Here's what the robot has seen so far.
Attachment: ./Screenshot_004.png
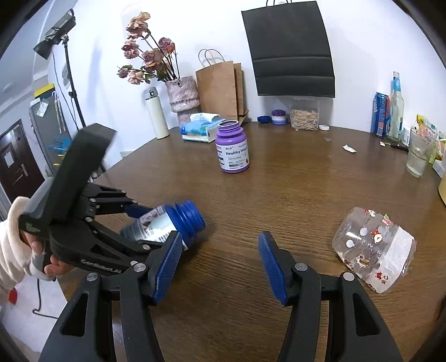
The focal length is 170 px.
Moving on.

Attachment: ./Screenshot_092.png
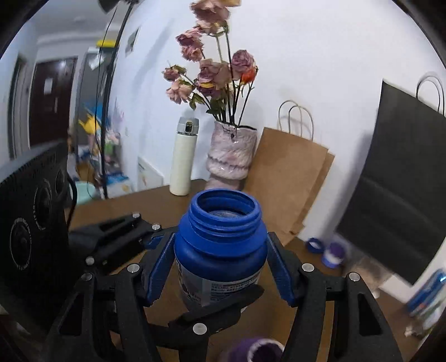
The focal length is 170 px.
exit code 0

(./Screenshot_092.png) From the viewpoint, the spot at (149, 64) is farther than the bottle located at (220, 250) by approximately 0.831m.
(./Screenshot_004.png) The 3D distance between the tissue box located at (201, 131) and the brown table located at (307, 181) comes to 0.355m.
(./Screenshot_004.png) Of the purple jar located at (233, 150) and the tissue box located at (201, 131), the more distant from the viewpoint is the tissue box.
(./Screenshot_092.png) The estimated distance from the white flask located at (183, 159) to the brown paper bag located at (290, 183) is 0.294m.
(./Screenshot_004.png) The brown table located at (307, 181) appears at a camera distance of 0.288m.
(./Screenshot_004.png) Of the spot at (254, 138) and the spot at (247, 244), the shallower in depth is the spot at (247, 244).
